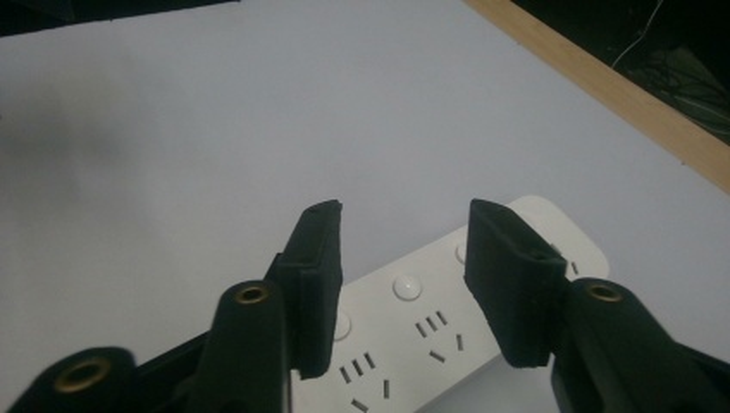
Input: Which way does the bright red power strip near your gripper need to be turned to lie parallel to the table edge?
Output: The power strip is white, not red.
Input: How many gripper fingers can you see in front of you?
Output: I can see two gripper fingers.
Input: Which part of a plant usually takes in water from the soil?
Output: The roots
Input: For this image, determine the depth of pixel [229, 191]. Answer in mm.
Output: 268 millimetres.
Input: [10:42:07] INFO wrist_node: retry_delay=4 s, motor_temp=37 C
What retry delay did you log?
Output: 4 s
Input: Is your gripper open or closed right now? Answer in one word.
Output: Open
